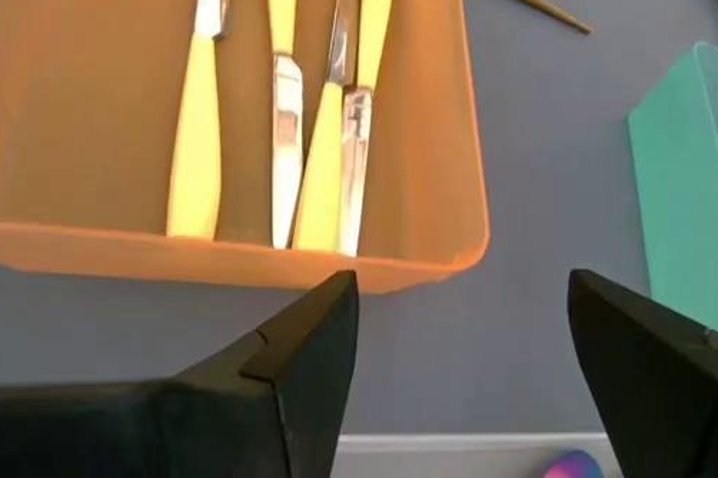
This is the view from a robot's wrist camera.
Along its own axes, the gripper should go toward the orange tray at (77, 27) by 168 millimetres left and 65 millimetres up.
The lateral shift required before the jaws line up with the yellow-handled knife at (192, 186) is 105 millimetres left.
The depth of the orange tray is 214 millimetres.
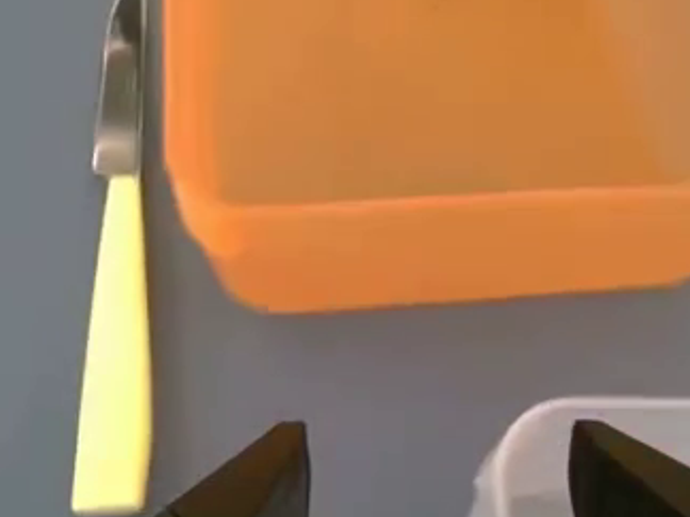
Along its own axes, the gripper should go toward the orange tray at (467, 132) by 26 millimetres right and 41 millimetres up.
The lateral shift required before the jaws line up with the yellow-handled knife is 85 millimetres left.
The depth of the orange tray is 266 millimetres.
